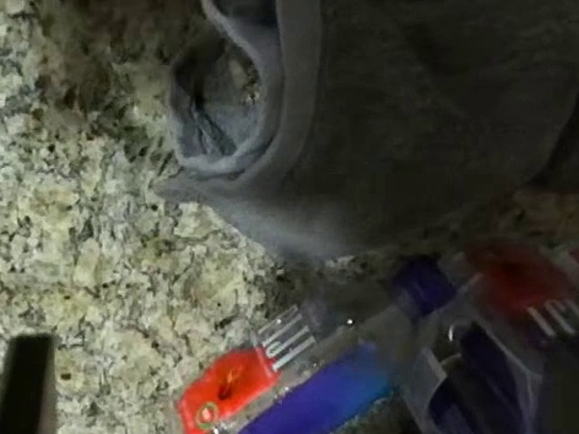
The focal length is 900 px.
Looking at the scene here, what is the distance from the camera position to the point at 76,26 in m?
0.430

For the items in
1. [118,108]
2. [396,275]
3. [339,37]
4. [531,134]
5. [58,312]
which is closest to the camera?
[339,37]

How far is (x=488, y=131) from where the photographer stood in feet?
1.299

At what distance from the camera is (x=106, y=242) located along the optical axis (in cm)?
49.3

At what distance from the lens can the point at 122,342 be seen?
52.8 cm

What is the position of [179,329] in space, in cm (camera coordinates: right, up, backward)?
(-6.6, -6.8, -53.6)

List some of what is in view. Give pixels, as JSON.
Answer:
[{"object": "clear plastic bottle", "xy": [308, 399]}]

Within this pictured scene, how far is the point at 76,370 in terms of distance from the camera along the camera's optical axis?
52.9 centimetres

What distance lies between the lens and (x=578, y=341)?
164mm

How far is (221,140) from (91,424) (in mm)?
249

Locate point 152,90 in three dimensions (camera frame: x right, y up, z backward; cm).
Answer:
(-7.0, 6.4, -45.6)

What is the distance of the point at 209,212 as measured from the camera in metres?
0.501

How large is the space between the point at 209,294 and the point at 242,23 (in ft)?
0.719

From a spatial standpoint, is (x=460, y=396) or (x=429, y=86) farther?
(x=460, y=396)

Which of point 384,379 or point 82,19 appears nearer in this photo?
point 82,19

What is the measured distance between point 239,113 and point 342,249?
79 mm

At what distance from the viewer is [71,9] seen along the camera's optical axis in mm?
425

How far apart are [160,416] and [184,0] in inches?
10.48
